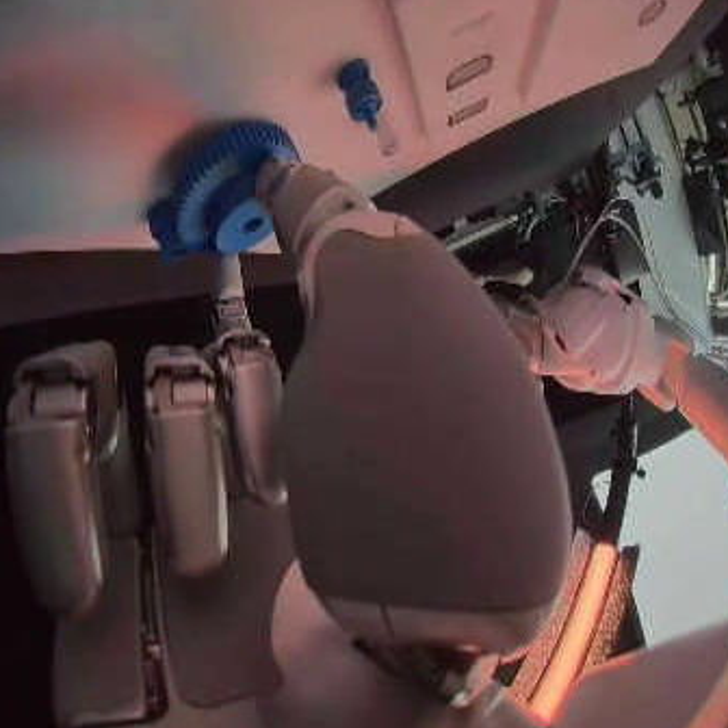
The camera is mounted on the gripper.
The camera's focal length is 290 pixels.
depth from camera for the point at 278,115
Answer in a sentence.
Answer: From the lens, the point at 278,115 is about 0.095 metres away.
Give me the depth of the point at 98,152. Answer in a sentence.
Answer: Along the camera's viewing axis, the point at 98,152 is 0.058 metres out.
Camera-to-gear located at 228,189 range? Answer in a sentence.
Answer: The distance from the camera to the gear located at 228,189 comes out to 0.110 metres.
